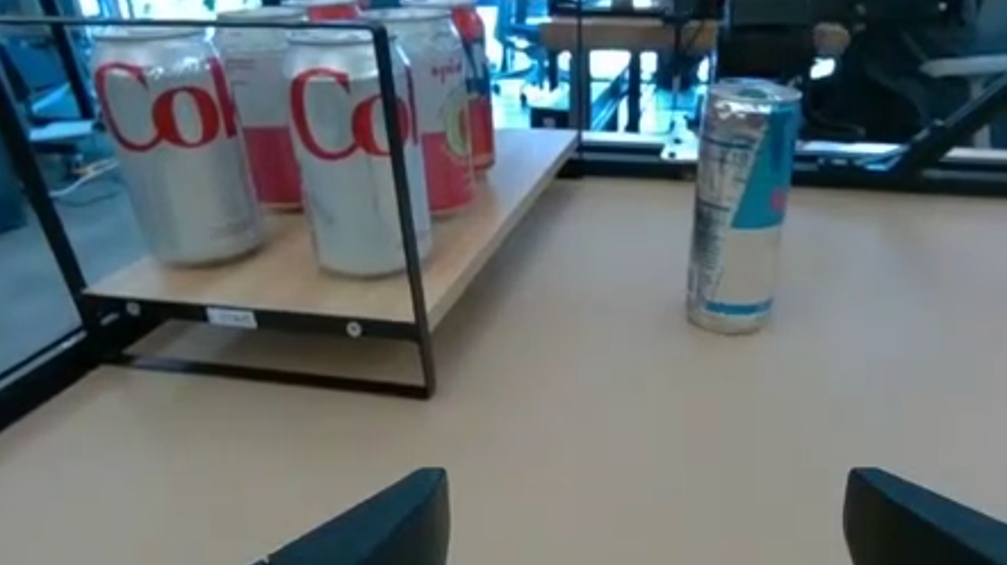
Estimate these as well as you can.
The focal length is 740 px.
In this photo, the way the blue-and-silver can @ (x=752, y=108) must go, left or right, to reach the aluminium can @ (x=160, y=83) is left.
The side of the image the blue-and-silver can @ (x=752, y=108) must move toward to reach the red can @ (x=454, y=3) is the left.
